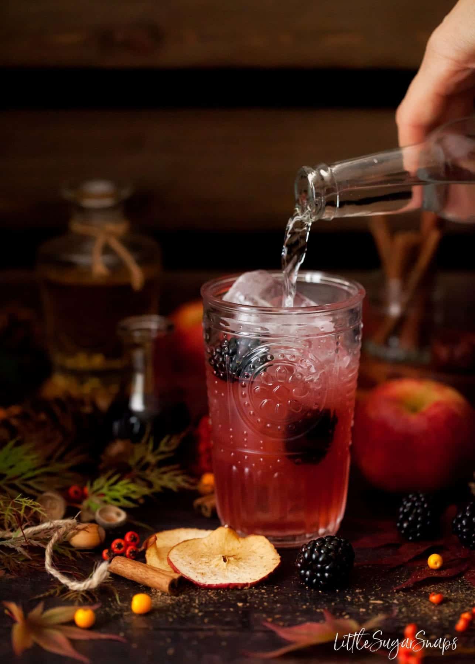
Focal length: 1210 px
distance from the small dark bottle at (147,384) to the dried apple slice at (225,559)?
11.9 centimetres.

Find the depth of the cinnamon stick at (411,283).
75.3 centimetres.

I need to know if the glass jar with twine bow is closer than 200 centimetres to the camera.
Yes.

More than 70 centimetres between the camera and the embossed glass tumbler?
No.

